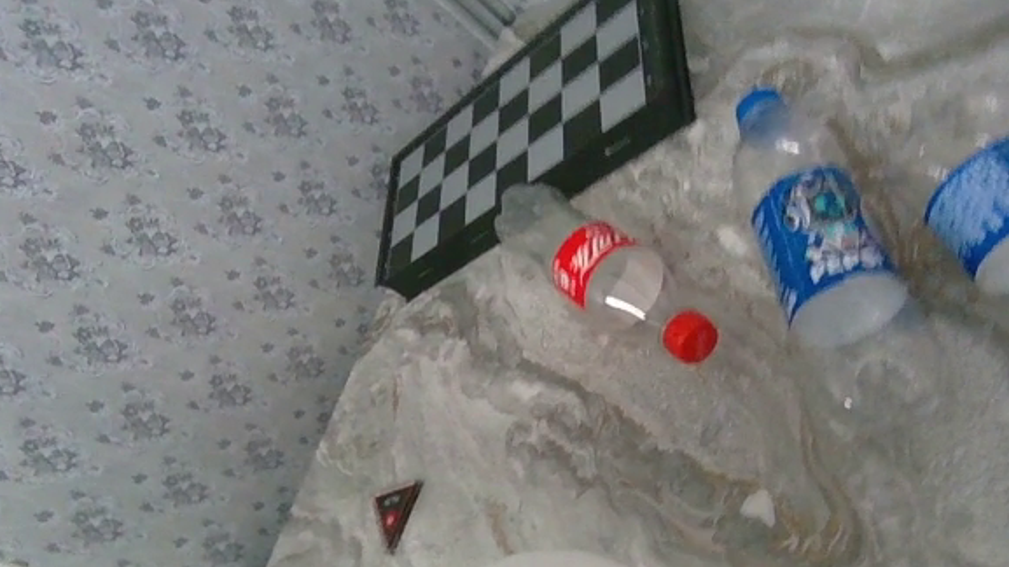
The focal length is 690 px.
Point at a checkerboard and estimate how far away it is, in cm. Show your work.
Location: (527, 132)
Endpoints: (377, 270), (680, 23)
Size in pixels = √((680 - 377)² + (270 - 23)²) = 391 px
Actual size ≈ 36.8 cm
Distance from the camera = focal length × actual size / size in pixels = 690 × 36.8 / 391 = 64.9 cm
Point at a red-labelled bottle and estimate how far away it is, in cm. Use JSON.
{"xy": [605, 272], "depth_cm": 43.9}
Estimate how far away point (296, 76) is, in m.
0.716
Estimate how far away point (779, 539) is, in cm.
35.9
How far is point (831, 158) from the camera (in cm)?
39.2
